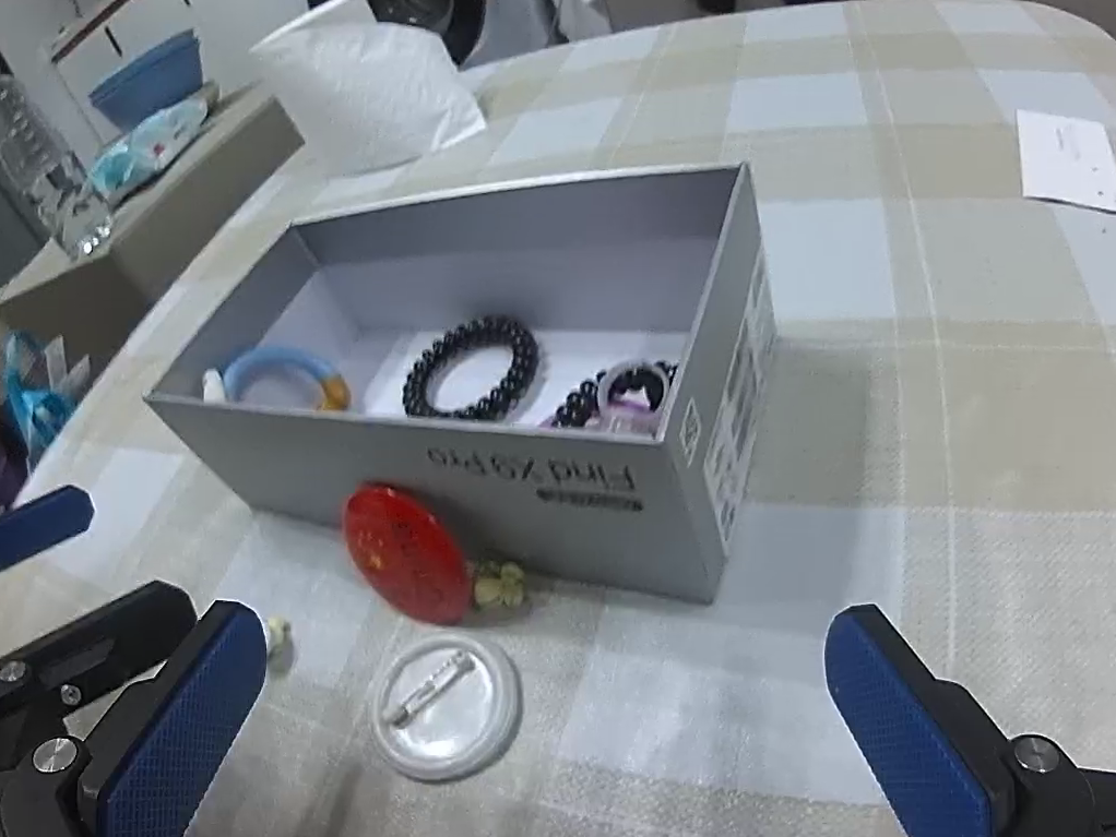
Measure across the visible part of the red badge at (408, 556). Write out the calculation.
Actual span ≈ 4.4 cm
Edges: (352, 494), (463, 618)
Apparent span = √((463 − 352)² + (618 − 494)²) = 166 px
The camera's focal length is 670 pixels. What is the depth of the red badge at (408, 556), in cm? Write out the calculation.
Depth = focal length × actual span ÷ apparent span = 670 × 4.4 ÷ 166 = 17.8 cm
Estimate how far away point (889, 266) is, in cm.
21.3
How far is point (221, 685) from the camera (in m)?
0.090
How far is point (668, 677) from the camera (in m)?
0.148
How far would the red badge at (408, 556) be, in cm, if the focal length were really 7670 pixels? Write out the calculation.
Depth = focal length × actual span ÷ apparent span = 7670 × 4.4 ÷ 166 = 203.3 cm
